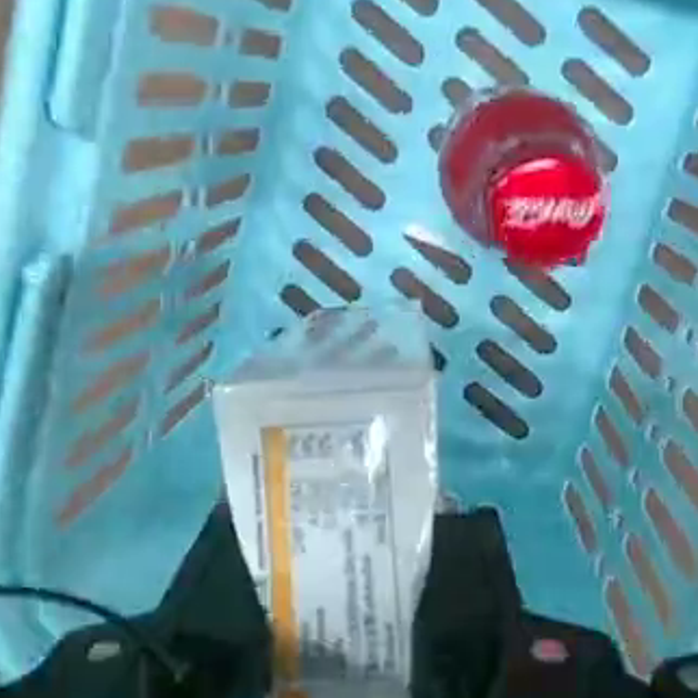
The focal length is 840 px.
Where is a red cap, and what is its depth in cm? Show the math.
Position in the image: (545, 204)
Opposite edges: (486, 209), (605, 209)
Apparent span = 605 - 486 = 119 px
Real span ≈ 2.7 cm
Distance = focal length · real span / apparent span = 840 · 2.7 / 119 = 19.1 cm
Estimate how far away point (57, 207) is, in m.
0.21
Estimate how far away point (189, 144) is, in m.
0.28
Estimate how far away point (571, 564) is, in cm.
34.1
